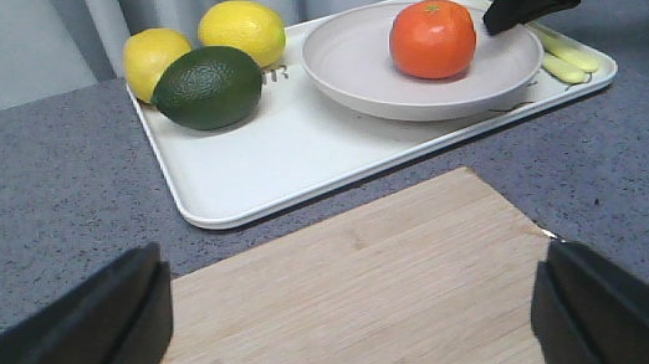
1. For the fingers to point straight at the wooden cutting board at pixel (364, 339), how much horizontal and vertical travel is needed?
Right by 1 cm, down by 13 cm
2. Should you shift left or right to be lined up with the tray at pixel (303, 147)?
Left
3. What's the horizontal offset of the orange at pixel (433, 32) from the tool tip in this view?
Right by 7 cm
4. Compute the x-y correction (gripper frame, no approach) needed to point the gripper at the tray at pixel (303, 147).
Left by 3 cm, down by 10 cm
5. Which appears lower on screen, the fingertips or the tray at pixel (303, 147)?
The fingertips
